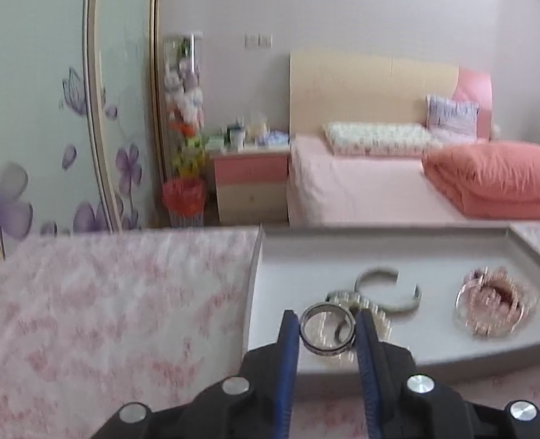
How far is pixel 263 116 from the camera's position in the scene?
7.246 ft

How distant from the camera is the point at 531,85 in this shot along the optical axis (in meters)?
2.03

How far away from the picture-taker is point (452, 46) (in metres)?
1.96

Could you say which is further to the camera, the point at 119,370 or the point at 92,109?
the point at 92,109

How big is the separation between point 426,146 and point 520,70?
4.443ft

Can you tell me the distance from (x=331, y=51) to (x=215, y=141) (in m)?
0.95

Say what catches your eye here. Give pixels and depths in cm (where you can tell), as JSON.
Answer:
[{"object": "pink floral bedspread", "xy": [80, 320], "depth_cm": 30.0}, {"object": "dark metal ring", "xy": [325, 329]}, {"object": "pink beaded bracelet", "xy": [493, 306]}]

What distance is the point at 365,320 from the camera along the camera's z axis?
0.11 metres

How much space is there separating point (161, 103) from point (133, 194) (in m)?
0.71

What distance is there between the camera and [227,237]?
0.44 meters

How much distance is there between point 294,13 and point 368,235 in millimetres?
2046

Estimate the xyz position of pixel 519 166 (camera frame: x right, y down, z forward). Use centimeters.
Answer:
(96.3, -22.4, 106.4)

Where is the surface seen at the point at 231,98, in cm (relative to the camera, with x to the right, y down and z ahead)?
(-27.2, -79.8, 215.8)

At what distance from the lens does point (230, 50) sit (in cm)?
202.6

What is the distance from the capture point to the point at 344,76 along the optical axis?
2.03 m

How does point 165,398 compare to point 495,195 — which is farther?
point 495,195

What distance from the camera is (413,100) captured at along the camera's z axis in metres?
2.07

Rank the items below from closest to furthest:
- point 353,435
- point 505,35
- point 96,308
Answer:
point 353,435
point 96,308
point 505,35
